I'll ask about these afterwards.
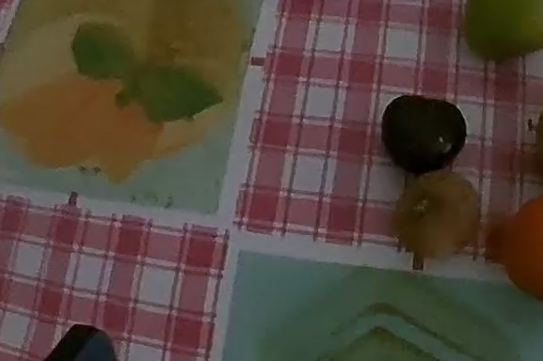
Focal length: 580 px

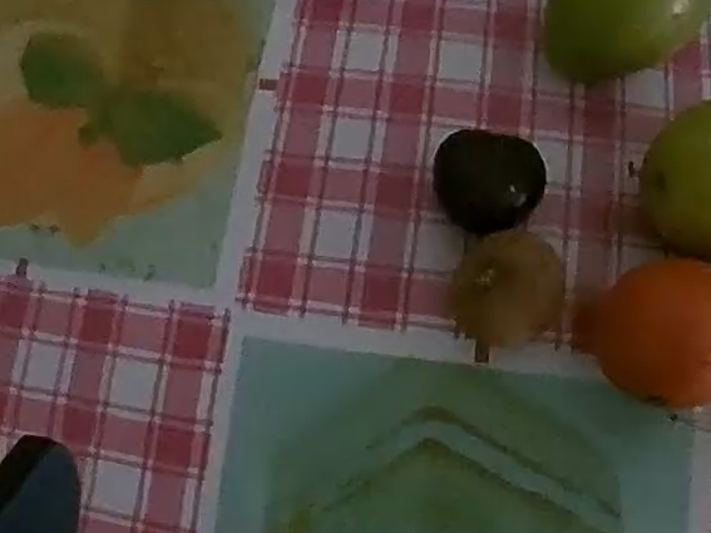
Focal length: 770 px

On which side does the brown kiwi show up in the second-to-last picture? right
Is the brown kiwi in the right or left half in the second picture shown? right
